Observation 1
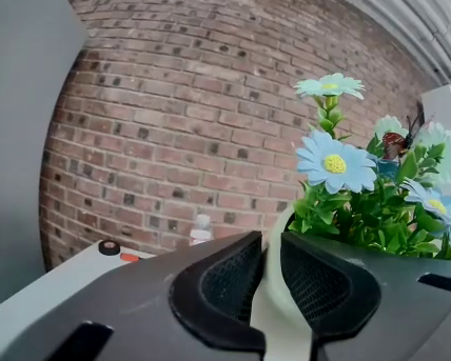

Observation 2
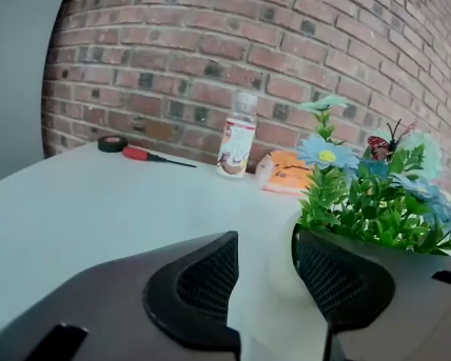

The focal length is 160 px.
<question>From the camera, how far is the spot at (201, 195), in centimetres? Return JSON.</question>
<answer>{"answer_cm": 28.2}</answer>
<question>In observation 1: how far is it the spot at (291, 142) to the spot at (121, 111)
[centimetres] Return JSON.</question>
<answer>{"answer_cm": 65.7}</answer>
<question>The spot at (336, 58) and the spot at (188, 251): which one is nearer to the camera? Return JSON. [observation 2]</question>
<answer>{"answer": "spot at (188, 251)"}</answer>
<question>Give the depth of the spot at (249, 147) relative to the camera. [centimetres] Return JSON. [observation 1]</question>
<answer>{"answer_cm": 56.6}</answer>
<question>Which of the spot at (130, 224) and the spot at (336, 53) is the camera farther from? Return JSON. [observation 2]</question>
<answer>{"answer": "spot at (336, 53)"}</answer>
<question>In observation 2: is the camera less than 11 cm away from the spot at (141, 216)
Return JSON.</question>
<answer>{"answer": false}</answer>
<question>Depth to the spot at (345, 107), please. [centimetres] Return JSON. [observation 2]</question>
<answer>{"answer_cm": 31.6}</answer>
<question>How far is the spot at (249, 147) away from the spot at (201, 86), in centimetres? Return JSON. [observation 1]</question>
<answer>{"answer_cm": 28.8}</answer>
